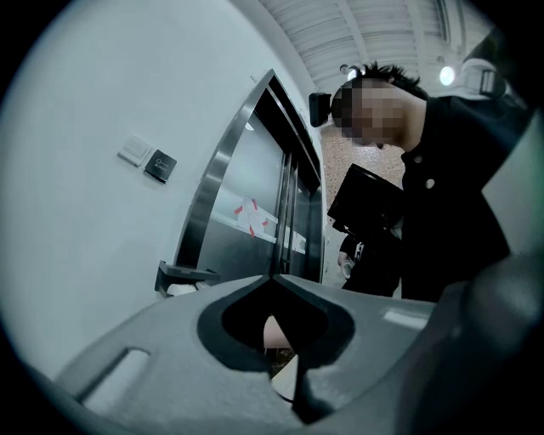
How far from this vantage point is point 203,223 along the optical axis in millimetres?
437

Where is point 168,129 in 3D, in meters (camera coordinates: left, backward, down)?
(0.403, -0.357, -0.331)

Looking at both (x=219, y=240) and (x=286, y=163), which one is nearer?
(x=219, y=240)

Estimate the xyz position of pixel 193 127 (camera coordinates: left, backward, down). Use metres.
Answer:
(0.353, -0.447, -0.392)

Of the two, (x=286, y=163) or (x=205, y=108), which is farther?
(x=286, y=163)

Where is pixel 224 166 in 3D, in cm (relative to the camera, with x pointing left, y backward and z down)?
(21.9, -53.8, -22.2)

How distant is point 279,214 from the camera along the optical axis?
1341mm

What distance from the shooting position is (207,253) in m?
0.660

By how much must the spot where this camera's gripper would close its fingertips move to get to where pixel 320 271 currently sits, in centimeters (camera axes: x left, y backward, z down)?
(-72.9, -171.1, 82.0)

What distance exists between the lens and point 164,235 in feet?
1.141

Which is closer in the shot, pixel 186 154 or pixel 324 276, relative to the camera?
pixel 186 154

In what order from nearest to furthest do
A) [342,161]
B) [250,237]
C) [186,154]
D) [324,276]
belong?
[186,154]
[250,237]
[324,276]
[342,161]

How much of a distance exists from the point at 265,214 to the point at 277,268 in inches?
19.61

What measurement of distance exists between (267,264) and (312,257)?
1.151m

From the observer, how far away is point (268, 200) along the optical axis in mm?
1222

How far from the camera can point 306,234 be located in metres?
2.090

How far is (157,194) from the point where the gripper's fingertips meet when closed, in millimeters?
469

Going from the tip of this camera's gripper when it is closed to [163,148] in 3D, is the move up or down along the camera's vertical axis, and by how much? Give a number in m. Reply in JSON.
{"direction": "up", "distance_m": 0.296}

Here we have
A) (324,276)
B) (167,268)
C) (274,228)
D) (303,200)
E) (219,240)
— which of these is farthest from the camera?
(303,200)

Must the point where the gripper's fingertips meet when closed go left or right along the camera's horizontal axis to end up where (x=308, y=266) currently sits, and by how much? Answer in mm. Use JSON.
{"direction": "right", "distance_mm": 554}

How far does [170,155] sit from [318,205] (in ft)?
7.536

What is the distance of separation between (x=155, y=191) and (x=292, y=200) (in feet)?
4.660

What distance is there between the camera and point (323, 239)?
2.070 m

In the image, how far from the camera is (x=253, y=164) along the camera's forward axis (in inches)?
42.91

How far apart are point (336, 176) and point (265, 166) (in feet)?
8.163

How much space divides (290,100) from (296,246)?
7.064 ft

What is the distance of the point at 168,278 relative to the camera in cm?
28.8
